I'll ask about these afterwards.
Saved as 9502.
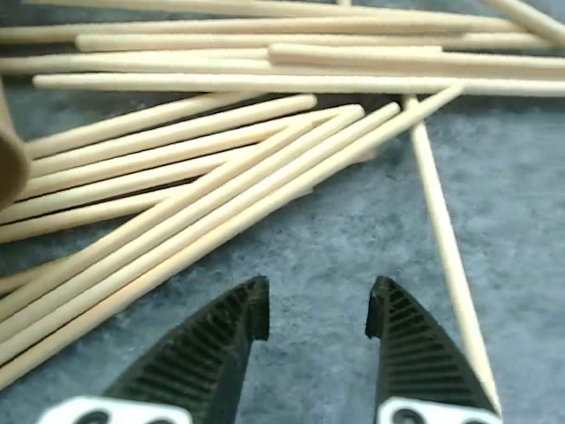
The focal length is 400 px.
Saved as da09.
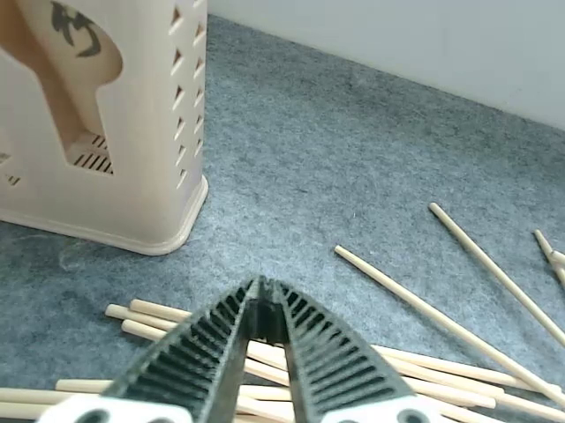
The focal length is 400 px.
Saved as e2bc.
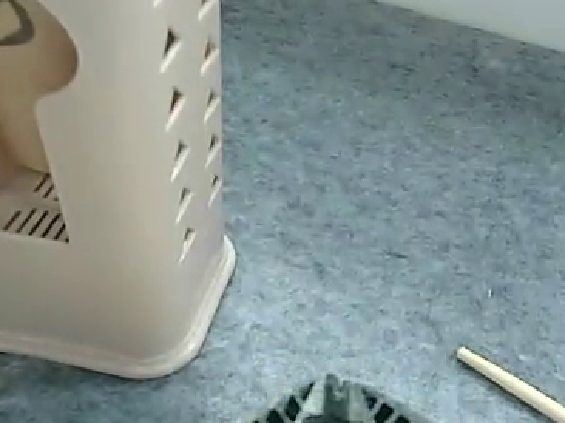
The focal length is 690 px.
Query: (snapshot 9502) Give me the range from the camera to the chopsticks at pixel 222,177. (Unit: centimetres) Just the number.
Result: 13.3
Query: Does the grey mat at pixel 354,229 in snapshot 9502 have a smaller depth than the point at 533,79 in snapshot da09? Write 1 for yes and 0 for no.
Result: 1
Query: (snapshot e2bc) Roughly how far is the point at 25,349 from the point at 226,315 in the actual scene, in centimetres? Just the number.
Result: 6.4
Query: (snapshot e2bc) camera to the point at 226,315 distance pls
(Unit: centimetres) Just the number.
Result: 25.3
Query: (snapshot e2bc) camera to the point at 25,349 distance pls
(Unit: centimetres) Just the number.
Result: 23.5
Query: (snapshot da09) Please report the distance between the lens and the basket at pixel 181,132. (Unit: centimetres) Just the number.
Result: 18.4
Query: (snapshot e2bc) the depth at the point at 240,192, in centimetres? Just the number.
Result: 30.4
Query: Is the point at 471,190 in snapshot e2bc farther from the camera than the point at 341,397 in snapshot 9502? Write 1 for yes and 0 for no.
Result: 1
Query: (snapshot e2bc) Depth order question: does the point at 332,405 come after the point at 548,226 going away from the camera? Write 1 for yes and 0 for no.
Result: 0
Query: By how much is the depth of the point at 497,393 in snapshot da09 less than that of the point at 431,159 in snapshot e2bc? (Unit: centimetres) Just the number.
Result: 13.2
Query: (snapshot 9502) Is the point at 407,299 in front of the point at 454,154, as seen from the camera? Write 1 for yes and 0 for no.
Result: 1
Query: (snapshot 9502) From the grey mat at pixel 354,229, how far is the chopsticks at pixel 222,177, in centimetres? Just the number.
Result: 5.0
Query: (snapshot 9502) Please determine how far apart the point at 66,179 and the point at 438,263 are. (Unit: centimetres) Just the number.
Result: 12.9
